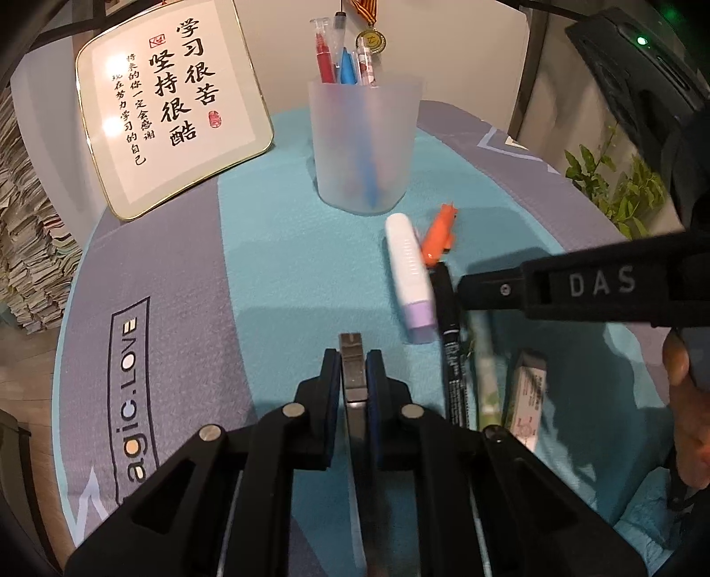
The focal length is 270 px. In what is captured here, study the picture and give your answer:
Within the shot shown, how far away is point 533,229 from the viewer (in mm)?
193

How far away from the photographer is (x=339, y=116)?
0.449 ft

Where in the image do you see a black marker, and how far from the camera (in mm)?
[451, 337], 127 mm

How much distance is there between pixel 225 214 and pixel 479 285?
0.191 metres

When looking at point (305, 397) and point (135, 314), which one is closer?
point (305, 397)

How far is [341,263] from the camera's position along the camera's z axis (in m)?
0.167

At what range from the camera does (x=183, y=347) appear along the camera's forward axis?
129mm

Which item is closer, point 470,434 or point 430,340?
point 470,434

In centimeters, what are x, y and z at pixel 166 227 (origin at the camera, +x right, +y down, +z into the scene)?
(-16.5, -5.4, 19.0)

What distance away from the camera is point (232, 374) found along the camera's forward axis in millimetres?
123

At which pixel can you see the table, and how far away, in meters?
(155, 248), 0.176 meters

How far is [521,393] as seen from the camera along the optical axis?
0.104 metres

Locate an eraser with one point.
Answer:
(527, 394)

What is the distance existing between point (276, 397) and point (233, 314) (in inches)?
2.20

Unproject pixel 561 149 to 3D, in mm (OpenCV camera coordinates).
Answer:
(623, -426, 567)

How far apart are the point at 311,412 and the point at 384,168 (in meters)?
0.151

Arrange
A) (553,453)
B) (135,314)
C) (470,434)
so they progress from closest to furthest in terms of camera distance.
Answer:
(470,434)
(553,453)
(135,314)

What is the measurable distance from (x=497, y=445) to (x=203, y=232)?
221mm

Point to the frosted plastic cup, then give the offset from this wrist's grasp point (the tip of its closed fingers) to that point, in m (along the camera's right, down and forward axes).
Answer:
[364,147], offset (0.005, -0.122, 0.021)

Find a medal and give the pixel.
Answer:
(371, 40)

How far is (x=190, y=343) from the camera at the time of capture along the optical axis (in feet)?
0.431

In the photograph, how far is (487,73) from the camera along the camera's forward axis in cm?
49.4

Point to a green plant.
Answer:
(621,187)
